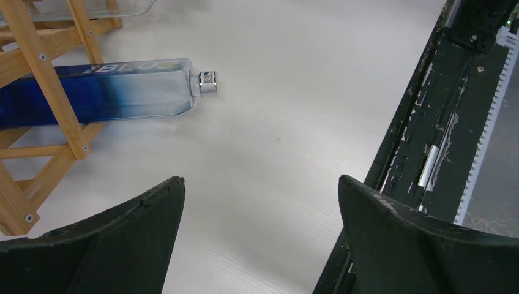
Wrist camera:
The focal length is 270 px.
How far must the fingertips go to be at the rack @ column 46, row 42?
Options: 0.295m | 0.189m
0.295m

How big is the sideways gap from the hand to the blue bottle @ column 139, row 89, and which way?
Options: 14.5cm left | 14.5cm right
14.5cm left

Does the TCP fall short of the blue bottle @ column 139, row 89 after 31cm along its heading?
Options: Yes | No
No

